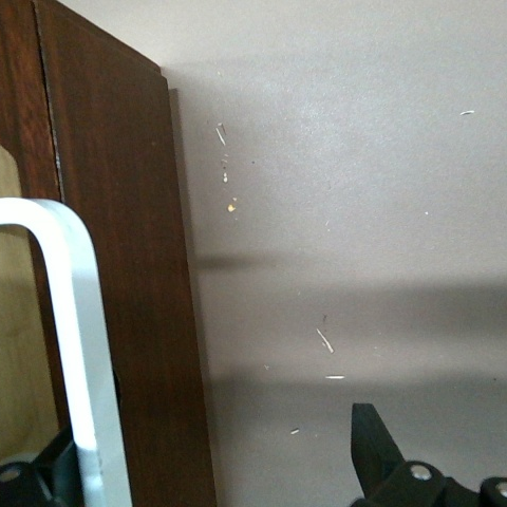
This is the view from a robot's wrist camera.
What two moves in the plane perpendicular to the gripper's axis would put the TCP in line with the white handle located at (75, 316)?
1.6 in to the left, then 2.0 in up
